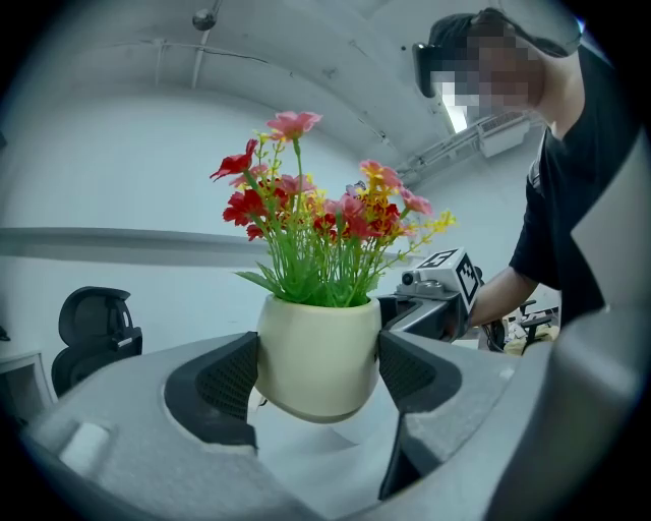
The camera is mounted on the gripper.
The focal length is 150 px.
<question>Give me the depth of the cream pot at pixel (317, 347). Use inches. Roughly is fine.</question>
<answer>3 in.</answer>
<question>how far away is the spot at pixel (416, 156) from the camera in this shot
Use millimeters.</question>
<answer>Approximately 2002 mm.</answer>
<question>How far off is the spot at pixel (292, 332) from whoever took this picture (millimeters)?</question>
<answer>Roughly 72 mm.</answer>
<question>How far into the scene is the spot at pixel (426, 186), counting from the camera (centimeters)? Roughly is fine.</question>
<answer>Estimated at 275 cm.</answer>
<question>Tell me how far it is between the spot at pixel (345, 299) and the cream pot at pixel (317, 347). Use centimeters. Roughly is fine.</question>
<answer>Looks like 3 cm.</answer>
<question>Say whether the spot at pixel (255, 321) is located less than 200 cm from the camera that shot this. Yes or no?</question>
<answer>yes</answer>
